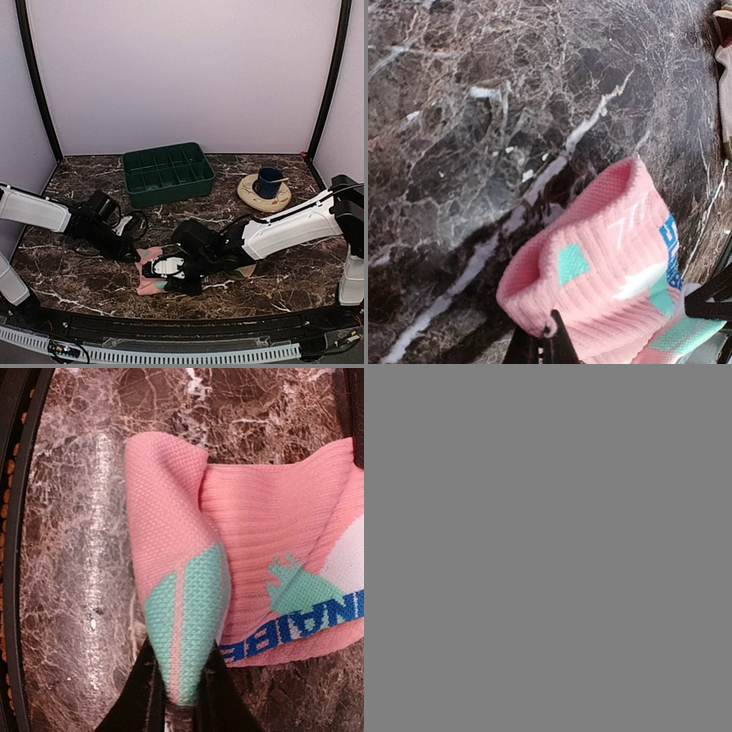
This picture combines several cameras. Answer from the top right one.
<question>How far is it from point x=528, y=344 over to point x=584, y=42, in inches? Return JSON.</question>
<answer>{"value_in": 4.7}</answer>
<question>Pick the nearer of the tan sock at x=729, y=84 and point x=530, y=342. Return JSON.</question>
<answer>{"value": "point x=530, y=342"}</answer>
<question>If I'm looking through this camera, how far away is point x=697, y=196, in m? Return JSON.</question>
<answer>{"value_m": 0.196}</answer>
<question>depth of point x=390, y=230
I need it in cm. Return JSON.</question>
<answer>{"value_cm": 6.7}</answer>
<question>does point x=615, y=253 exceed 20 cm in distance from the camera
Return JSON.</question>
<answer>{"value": false}</answer>
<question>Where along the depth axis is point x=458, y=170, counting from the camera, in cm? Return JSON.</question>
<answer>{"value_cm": 7.9}</answer>
